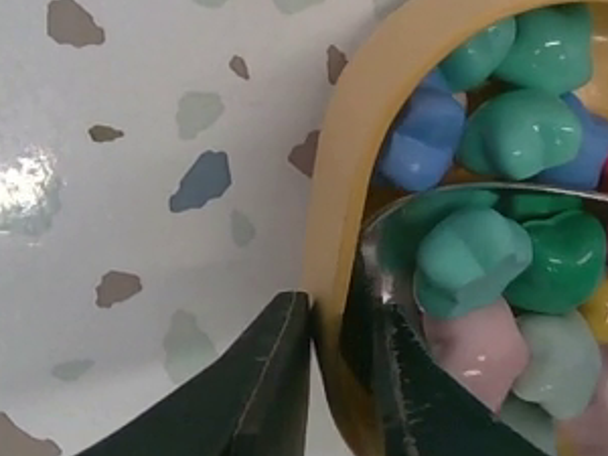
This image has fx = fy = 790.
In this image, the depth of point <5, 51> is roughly 0.151 meters.
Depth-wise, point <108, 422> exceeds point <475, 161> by 0.031 meters.
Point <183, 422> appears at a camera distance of 0.089 meters.
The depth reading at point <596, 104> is 0.168 meters.
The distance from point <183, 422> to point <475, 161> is 0.087 meters.
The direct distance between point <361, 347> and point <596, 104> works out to 0.076 meters.
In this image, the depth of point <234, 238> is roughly 0.172 meters.
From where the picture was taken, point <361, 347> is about 0.147 meters away.
